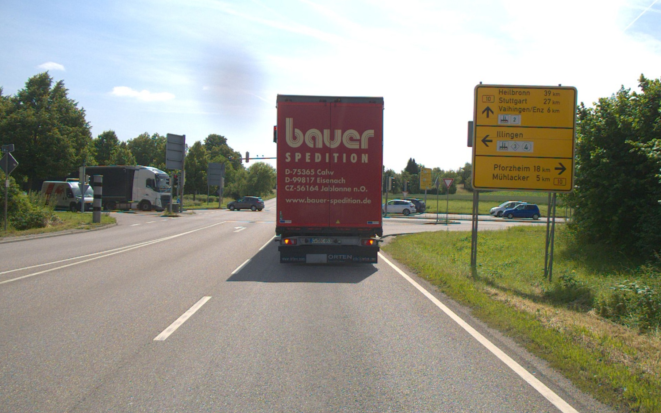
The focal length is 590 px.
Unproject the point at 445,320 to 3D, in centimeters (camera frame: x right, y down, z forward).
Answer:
(151, 143, 774)

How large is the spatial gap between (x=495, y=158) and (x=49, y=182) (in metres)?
44.6

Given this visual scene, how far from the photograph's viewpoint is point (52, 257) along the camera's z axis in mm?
15186

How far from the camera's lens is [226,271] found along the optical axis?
42.5 ft

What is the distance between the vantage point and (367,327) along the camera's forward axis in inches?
291

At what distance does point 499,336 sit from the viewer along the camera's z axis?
694cm

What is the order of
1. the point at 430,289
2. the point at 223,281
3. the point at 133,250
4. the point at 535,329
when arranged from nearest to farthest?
the point at 535,329, the point at 430,289, the point at 223,281, the point at 133,250

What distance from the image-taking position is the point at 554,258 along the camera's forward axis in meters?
17.4

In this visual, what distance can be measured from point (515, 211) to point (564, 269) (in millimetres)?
42494

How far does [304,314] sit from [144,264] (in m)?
7.13

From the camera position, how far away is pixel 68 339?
6496 mm

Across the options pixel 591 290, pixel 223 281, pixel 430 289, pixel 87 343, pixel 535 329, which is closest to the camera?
pixel 87 343

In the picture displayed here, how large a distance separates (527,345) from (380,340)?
64.4 inches

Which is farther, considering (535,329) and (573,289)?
(573,289)

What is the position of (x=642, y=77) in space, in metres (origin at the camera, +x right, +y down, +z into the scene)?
(8.55, -3.37, 15.99)

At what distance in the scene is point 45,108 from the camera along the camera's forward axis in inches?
1702

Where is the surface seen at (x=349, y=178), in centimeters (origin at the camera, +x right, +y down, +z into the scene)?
(45, -64, 1404)

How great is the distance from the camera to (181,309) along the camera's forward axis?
27.4 ft

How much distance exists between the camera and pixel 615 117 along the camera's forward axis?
18092 millimetres

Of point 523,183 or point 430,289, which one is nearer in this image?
point 430,289

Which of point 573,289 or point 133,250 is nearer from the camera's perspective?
point 573,289

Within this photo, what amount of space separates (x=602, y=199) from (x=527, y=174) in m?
2.69

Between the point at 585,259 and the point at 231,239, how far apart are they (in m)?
12.7
